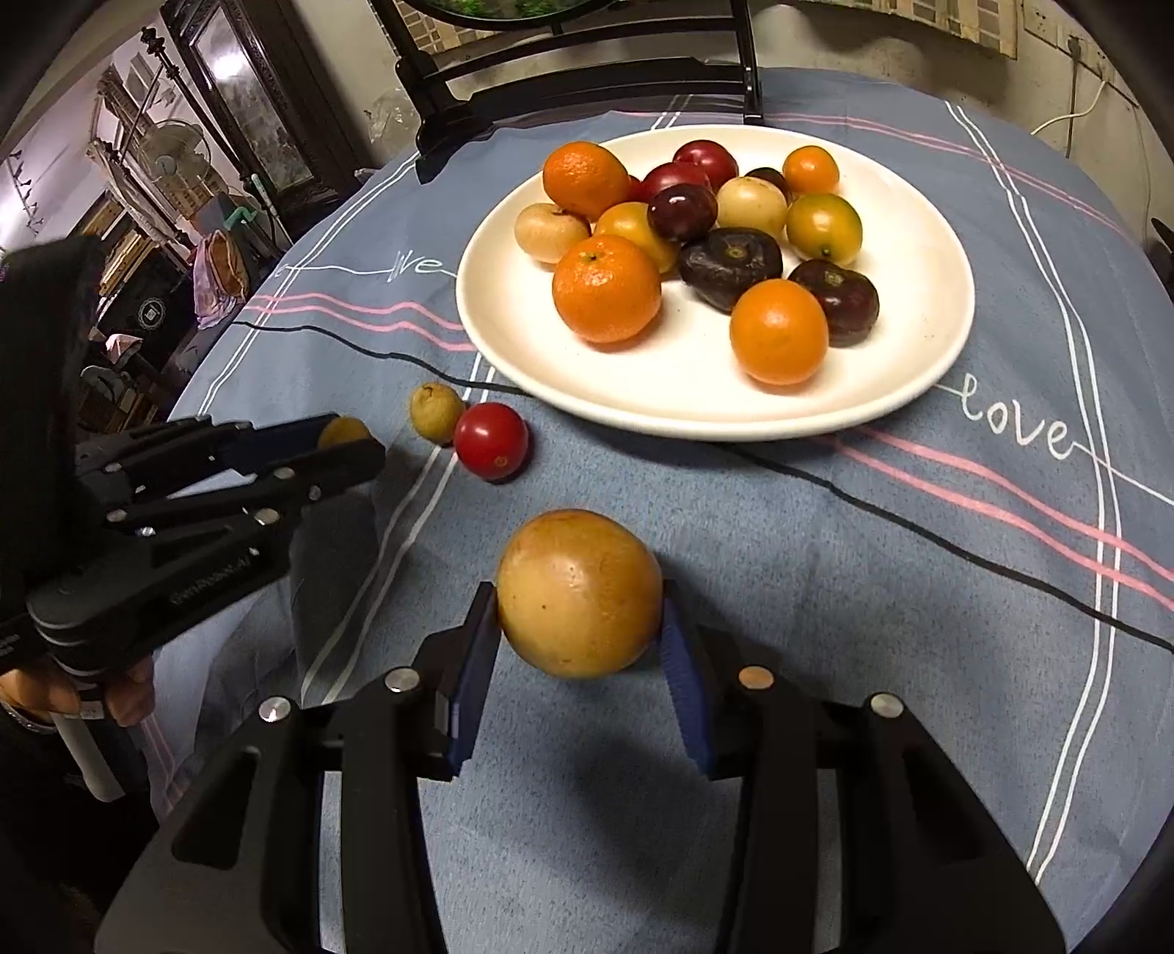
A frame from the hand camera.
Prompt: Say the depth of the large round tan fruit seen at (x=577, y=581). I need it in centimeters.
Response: 10.2 cm.

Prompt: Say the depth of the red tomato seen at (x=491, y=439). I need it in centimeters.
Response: 17.1 cm.

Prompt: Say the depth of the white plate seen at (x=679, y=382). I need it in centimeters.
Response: 17.5 cm.

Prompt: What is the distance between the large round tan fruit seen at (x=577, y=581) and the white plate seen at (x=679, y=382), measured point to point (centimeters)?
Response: 10.3 cm.

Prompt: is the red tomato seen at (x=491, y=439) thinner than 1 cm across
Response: No.

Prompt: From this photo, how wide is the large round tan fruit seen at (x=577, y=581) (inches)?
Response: 1.6 in.

